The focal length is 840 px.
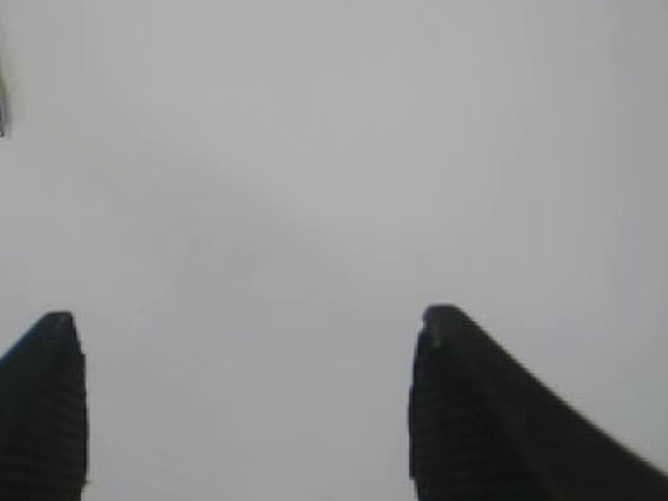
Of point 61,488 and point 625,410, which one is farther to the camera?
point 625,410

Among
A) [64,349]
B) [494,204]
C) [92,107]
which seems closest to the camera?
[64,349]

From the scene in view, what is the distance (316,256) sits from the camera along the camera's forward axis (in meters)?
0.401

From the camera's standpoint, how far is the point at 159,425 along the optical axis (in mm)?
389

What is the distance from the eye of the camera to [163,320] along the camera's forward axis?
0.390 m

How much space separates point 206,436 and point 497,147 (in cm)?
19.3

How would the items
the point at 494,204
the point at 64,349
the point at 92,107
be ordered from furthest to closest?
1. the point at 494,204
2. the point at 92,107
3. the point at 64,349

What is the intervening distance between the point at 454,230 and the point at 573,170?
6.6 centimetres

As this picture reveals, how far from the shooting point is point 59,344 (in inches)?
4.08

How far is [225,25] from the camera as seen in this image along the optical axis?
15.58 inches

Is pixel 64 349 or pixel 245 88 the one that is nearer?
pixel 64 349

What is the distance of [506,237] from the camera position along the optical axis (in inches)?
16.38

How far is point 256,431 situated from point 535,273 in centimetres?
15.0

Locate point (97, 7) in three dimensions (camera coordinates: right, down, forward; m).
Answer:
(-0.112, -0.115, 0.386)

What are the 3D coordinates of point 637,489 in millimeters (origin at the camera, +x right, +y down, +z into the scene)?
(26, 21, 80)

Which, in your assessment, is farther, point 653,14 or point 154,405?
point 653,14

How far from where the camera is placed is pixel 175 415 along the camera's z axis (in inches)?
15.38

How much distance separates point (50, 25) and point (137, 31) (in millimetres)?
41

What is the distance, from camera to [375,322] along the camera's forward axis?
0.406 metres

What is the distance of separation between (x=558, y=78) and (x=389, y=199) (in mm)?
103

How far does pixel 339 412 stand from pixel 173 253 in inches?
4.15

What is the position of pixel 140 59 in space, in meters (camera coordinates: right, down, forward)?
(-0.091, -0.090, 0.389)

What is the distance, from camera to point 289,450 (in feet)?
1.309
